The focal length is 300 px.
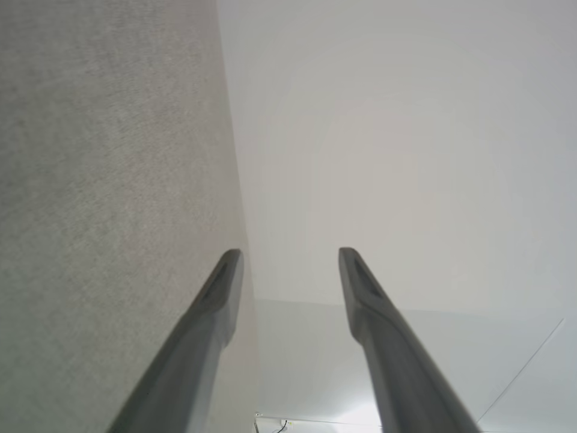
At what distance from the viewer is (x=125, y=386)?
0.19 metres

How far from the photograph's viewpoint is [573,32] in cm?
40.4

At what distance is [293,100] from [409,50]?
202mm

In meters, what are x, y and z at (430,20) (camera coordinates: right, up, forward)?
(0.212, 0.292, 0.420)

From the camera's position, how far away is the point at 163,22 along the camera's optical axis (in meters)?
0.21

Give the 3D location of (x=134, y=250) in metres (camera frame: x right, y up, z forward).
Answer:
(-0.098, -0.022, 0.191)

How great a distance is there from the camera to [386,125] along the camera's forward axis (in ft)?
1.73

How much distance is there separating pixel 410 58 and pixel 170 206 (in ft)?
1.43

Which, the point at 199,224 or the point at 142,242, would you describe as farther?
the point at 199,224

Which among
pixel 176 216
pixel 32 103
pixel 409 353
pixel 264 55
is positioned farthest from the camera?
pixel 264 55

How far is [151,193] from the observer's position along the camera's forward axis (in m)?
0.20

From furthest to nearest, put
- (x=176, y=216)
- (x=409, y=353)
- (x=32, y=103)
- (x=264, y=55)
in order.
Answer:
1. (x=264, y=55)
2. (x=176, y=216)
3. (x=32, y=103)
4. (x=409, y=353)

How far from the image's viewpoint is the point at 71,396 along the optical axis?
14.9 cm

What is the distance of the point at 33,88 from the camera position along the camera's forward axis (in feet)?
0.40

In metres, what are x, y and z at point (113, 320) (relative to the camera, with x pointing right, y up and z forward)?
(-0.103, -0.061, 0.175)

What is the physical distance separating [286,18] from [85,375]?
1.618ft

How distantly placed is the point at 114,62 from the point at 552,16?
0.57m

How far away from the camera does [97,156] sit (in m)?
0.15

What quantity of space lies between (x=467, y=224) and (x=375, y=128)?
0.29 m

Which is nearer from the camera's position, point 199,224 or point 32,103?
point 32,103

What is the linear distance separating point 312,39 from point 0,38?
43.4cm

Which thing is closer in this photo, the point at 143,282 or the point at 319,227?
the point at 143,282

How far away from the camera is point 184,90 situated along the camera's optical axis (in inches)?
9.56
